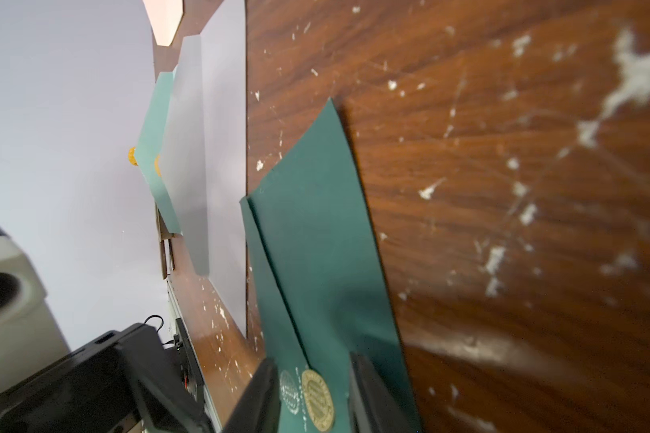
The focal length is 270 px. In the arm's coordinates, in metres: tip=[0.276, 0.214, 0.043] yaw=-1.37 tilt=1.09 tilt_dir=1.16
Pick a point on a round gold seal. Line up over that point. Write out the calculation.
Round gold seal: at (320, 404)
Going straight down, the gripper lands at: (350, 357)
Gap right in the image ≈ -0.024 m
Gap up in the image ≈ -0.029 m
Image right, in the arm's axes = (cos(yaw), sin(yaw)) = (cos(-1.37), sin(-1.37)) = (0.199, -0.980)
Image up, in the arm's axes = (-sin(yaw), cos(yaw)) = (0.980, 0.199)
Move = gap right × image right + gap up × image up = -0.024 × (0.199, -0.980) + (-0.029) × (0.980, 0.199) = (-0.033, 0.018) m
New position = tip + move = (0.276, 0.214) + (-0.033, 0.018) = (0.243, 0.232) m
Length of the move = √((-0.033)² + 0.018²) = 0.038 m
Lined up already (within 0.02 m)? 0.038 ≥ 0.02, so no
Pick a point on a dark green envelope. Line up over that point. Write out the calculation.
Dark green envelope: at (306, 204)
Going straight down, the gripper lands at: (350, 357)
Gap right in the image ≈ -0.021 m
Gap up in the image ≈ 0.058 m
Image right, in the arm's axes = (cos(yaw), sin(yaw)) = (cos(-1.37), sin(-1.37)) = (0.199, -0.980)
Image up, in the arm's axes = (-sin(yaw), cos(yaw)) = (0.980, 0.199)
Move = gap right × image right + gap up × image up = -0.021 × (0.199, -0.980) + 0.058 × (0.980, 0.199) = (0.053, 0.032) m
New position = tip + move = (0.276, 0.214) + (0.053, 0.032) = (0.329, 0.246) m
Length of the move = √(0.053² + 0.032²) = 0.062 m
Lined up already (within 0.02 m)? 0.062 ≥ 0.02, so no
